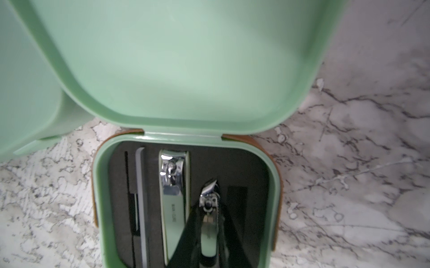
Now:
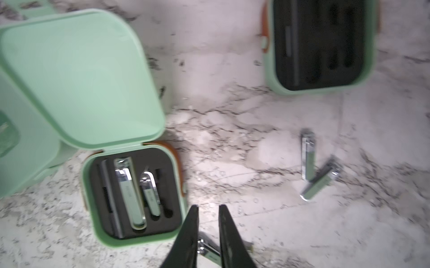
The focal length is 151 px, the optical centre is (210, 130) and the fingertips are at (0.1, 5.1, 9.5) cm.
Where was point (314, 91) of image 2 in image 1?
out of view
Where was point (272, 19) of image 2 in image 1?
out of view
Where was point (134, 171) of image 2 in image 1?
[190, 180]
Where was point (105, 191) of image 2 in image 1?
[132, 201]
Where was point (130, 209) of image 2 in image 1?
[169, 240]
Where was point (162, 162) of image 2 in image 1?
[248, 177]
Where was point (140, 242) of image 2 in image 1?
out of view
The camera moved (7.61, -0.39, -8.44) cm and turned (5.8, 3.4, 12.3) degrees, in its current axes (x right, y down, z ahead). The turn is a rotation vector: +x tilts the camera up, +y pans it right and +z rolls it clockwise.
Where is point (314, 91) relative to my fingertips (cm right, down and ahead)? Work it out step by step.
In image 1: out of view, so can't triangulate
Depth ≈ 15.9 cm
Right of the camera ≈ 11.0 cm
Down from the camera ≈ -3.9 cm
From the fingertips = (right, down, depth) − fingertips = (11.0, -3.9, 15.9) − (0.1, 5.1, 9.5) = (10.9, -9.0, 6.4) cm
Would the fingertips close on that exact spot? no
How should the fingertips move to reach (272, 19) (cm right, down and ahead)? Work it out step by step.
In image 1: out of view, so can't triangulate
Depth ≈ 15.2 cm
Right of the camera ≈ 6.3 cm
Down from the camera ≈ -10.5 cm
From the fingertips = (right, down, depth) − fingertips = (6.3, -10.5, 15.2) − (0.1, 5.1, 9.5) = (6.2, -15.6, 5.7) cm
Would the fingertips close on that exact spot? no
